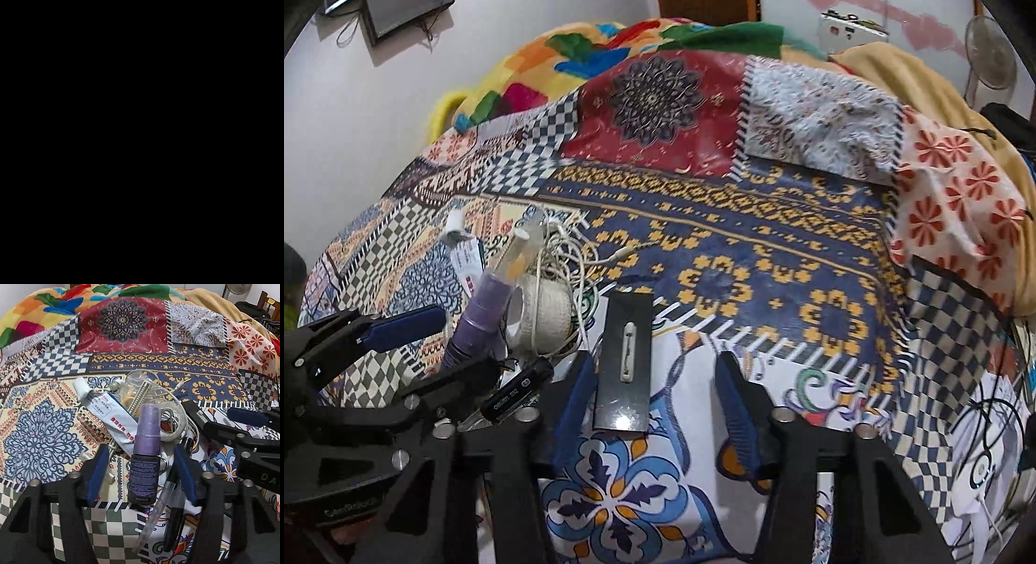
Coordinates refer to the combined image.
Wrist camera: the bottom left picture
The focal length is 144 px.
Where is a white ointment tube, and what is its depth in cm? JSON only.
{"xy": [107, 415], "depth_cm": 12.9}
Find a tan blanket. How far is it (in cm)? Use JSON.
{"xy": [218, 305], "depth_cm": 35.0}
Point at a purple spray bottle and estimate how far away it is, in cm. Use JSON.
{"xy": [144, 454], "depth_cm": 11.2}
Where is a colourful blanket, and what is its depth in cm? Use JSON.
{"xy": [52, 307], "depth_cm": 35.7}
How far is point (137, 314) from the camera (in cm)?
27.8
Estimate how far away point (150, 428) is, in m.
0.119
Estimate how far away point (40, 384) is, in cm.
19.5
